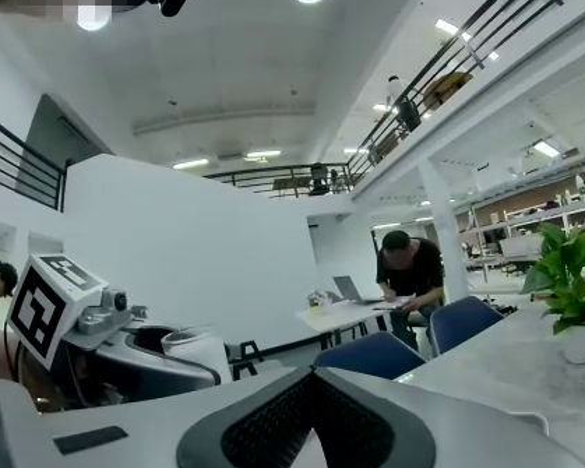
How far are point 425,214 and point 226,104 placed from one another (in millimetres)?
6423

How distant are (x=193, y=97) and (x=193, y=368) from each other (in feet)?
21.053

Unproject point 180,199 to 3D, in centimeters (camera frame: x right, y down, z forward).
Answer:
(-154.5, -50.7, 280.3)

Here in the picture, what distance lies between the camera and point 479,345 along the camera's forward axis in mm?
428

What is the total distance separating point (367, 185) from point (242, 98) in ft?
13.227

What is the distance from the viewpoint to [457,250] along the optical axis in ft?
7.847

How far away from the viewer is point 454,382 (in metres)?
0.327

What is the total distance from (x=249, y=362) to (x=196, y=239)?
2.068 metres

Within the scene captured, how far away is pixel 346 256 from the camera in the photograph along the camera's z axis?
5520 millimetres

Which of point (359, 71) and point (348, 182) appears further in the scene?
point (348, 182)

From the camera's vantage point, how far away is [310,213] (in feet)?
15.224

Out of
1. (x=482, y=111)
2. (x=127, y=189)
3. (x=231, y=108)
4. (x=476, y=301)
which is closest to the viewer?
(x=476, y=301)

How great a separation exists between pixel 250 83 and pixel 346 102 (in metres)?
2.432

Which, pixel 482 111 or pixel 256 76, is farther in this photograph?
pixel 256 76

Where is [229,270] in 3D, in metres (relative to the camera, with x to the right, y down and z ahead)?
(-0.856, 0.478, 2.788)

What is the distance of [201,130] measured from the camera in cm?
591.5

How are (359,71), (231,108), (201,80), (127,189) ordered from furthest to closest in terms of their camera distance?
(231,108)
(201,80)
(359,71)
(127,189)

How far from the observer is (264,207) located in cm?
316.0

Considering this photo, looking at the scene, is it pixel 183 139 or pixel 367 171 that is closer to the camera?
pixel 367 171

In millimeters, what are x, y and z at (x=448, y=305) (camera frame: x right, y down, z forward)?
(615, 267, 667)

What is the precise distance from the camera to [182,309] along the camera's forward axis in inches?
97.91

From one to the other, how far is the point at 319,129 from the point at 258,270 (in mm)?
5062

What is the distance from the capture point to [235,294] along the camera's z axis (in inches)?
107.63
